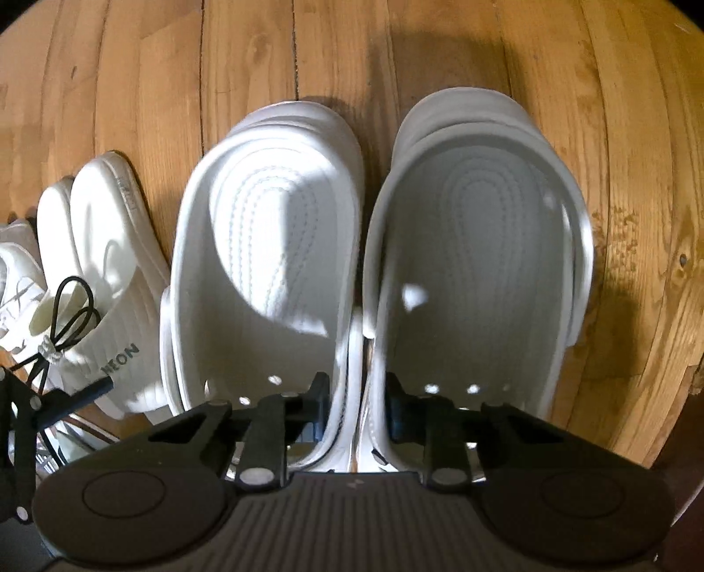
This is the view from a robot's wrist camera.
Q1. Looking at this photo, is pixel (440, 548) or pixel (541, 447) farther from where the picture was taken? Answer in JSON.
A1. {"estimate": "pixel (541, 447)"}

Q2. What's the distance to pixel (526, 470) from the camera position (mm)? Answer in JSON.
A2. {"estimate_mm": 54}

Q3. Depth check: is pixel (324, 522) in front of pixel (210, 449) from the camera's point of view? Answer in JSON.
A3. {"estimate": true}

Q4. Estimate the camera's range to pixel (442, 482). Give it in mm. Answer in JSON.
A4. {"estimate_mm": 54}

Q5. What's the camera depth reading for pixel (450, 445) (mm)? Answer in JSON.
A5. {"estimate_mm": 68}

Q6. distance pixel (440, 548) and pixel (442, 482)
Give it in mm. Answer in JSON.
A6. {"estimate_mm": 17}

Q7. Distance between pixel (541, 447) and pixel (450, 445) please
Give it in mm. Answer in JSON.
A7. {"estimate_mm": 22}

